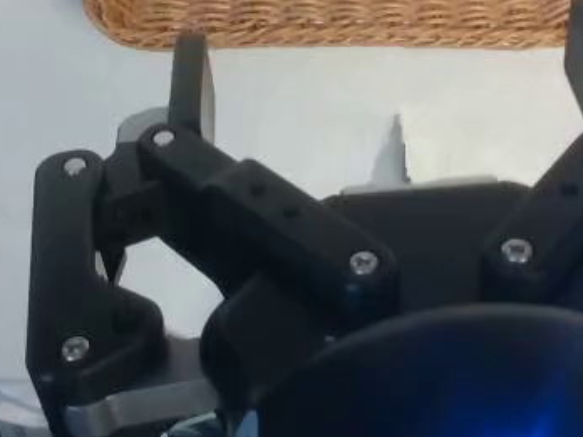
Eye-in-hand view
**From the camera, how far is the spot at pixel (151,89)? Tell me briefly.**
Estimated at 677 mm.

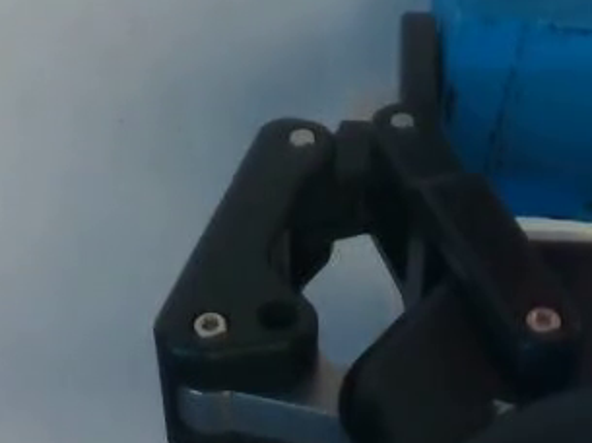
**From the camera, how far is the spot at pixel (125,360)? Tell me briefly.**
Estimated at 386 mm.

